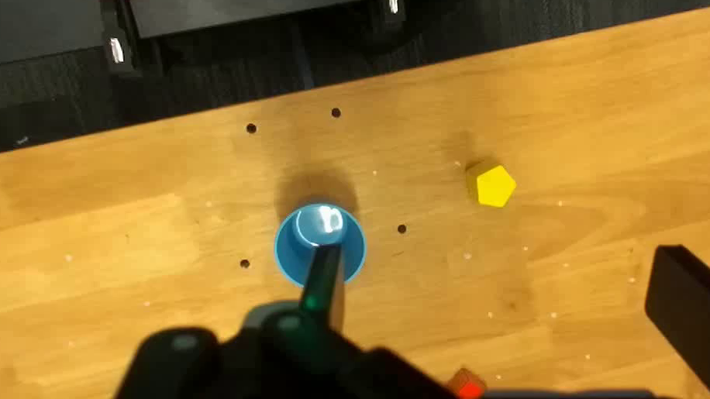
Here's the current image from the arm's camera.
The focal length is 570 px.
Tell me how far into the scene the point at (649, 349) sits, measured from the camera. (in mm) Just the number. 636
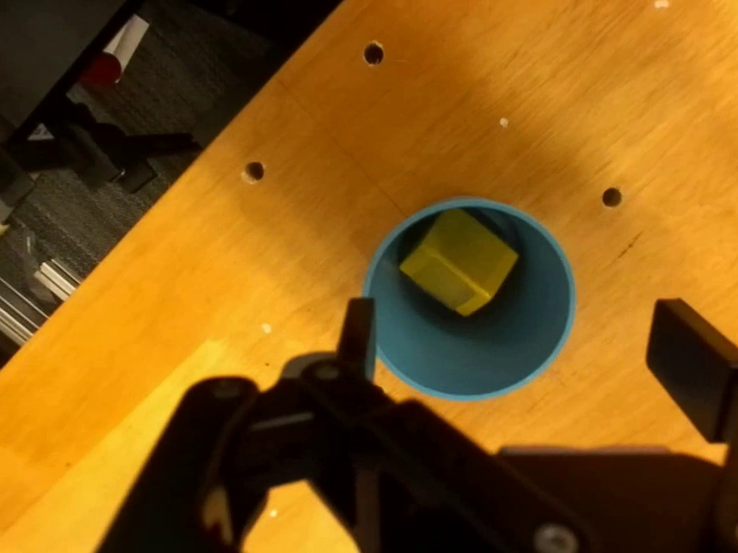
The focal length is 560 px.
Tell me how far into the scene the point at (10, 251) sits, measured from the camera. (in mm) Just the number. 1060
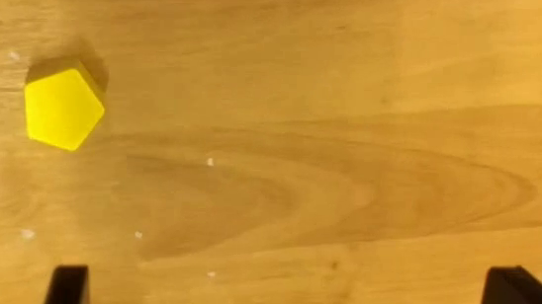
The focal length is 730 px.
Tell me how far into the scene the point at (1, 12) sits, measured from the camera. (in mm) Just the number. 355
